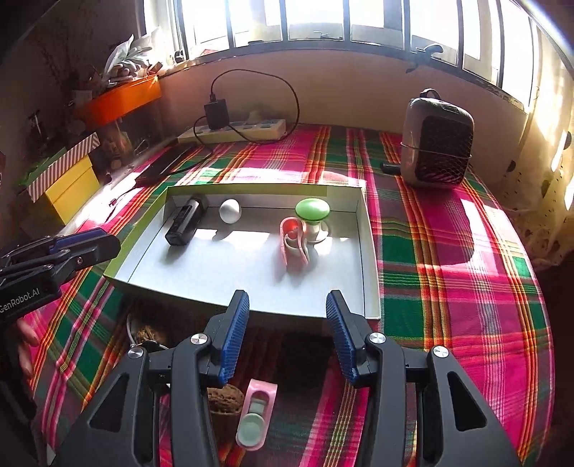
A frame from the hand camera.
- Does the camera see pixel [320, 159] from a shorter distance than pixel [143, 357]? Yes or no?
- No
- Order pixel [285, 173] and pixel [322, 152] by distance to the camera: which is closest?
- Pixel [285, 173]
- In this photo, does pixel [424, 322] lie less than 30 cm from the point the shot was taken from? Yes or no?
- Yes
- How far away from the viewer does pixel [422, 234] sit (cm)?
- 21.9 cm
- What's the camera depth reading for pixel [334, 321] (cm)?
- 9.8 cm
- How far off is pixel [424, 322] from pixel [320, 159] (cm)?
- 29.2 cm
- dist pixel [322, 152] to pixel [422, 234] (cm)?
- 23.5 cm
